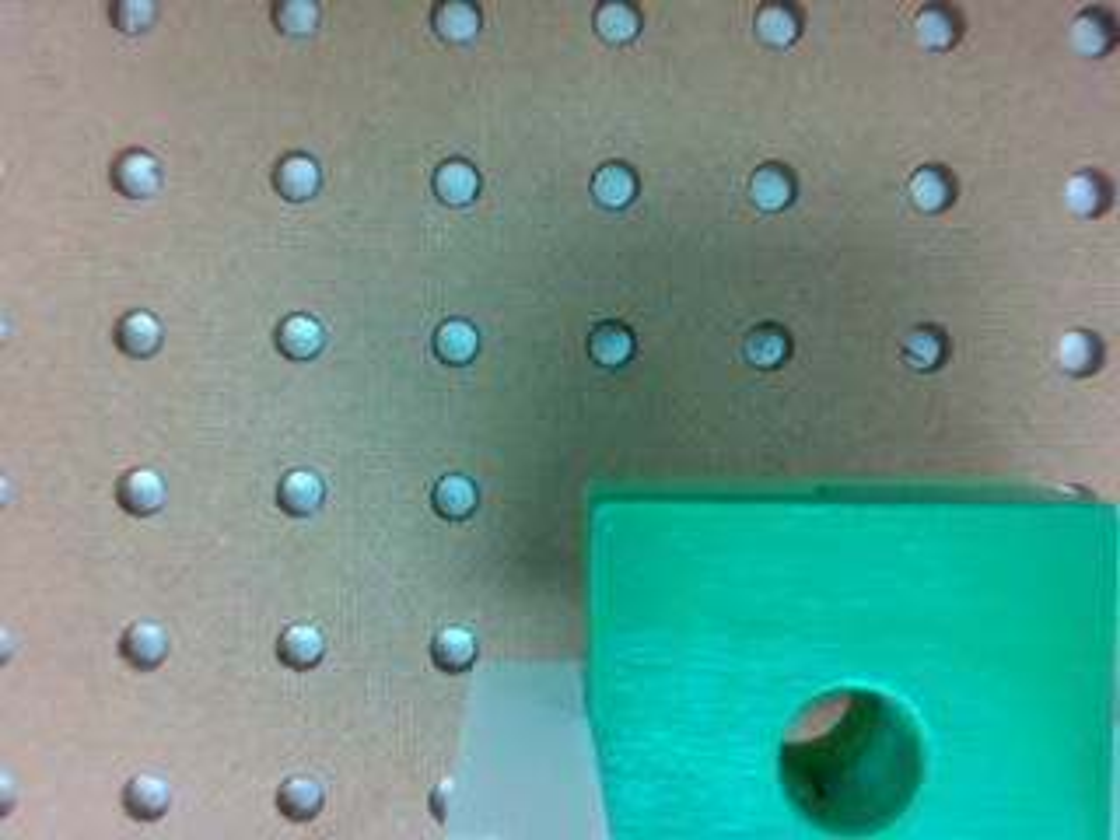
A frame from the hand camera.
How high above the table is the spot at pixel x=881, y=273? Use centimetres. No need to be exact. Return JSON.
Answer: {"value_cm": 0}
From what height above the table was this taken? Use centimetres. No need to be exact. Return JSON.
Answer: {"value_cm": 17}
